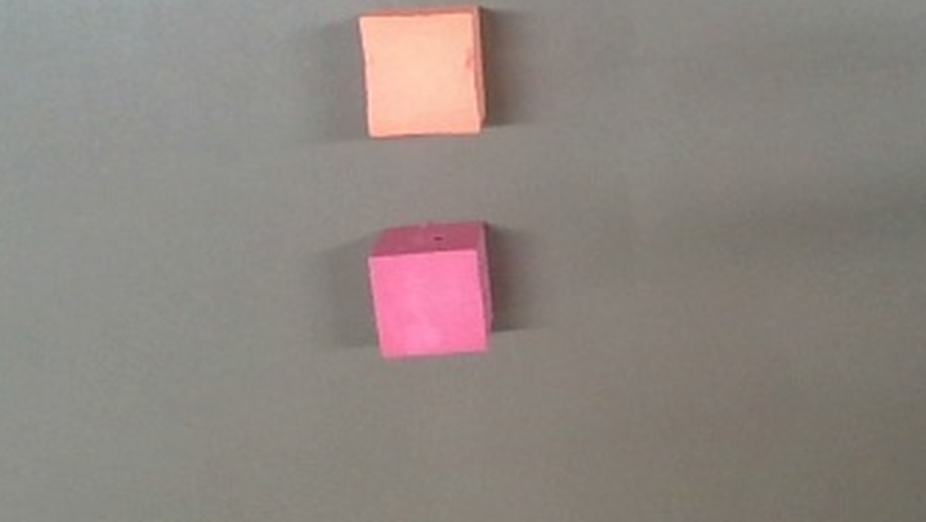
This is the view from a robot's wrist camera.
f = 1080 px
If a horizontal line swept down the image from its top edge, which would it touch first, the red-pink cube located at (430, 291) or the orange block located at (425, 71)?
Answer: The orange block.
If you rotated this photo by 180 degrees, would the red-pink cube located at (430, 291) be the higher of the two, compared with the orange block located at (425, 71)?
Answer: Yes.
